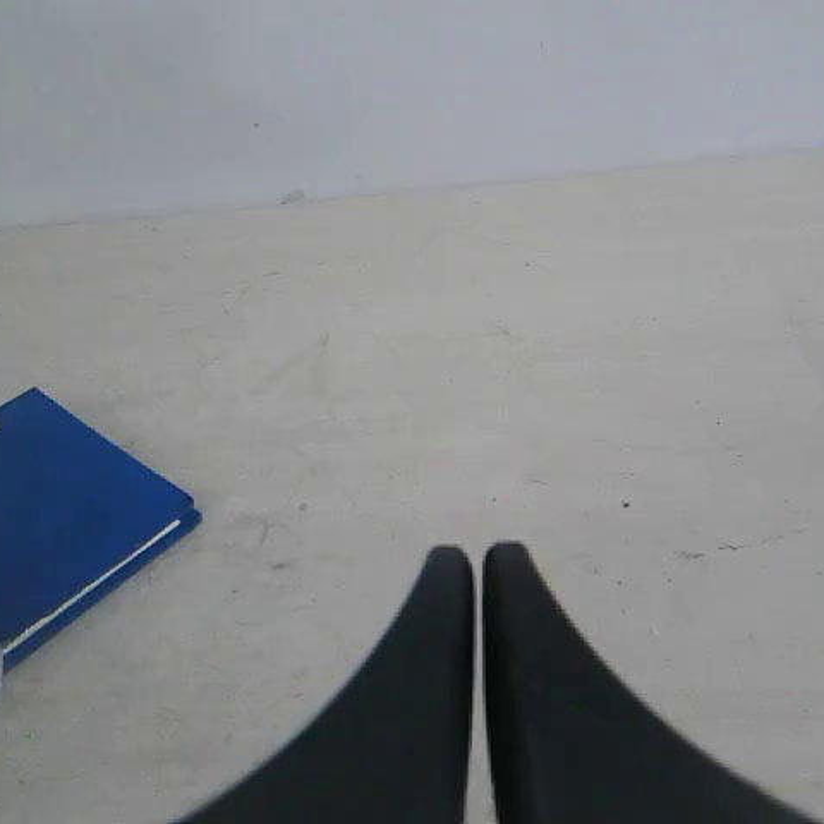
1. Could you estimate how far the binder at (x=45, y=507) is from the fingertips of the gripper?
around 0.347 metres
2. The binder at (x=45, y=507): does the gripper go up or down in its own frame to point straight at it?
down
